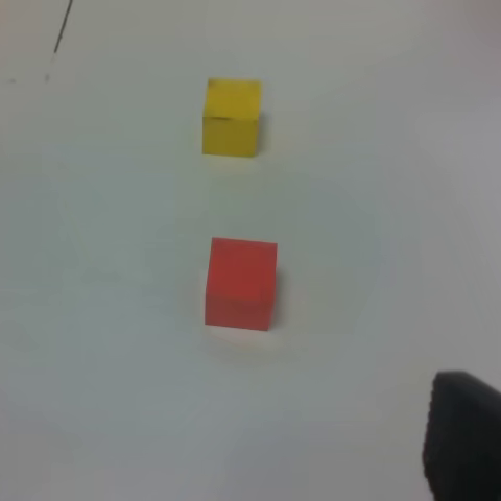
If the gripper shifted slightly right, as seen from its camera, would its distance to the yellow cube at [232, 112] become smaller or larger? smaller
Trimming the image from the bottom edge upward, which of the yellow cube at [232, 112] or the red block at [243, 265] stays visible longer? the yellow cube
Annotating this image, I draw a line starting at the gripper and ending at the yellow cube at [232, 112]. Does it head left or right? right
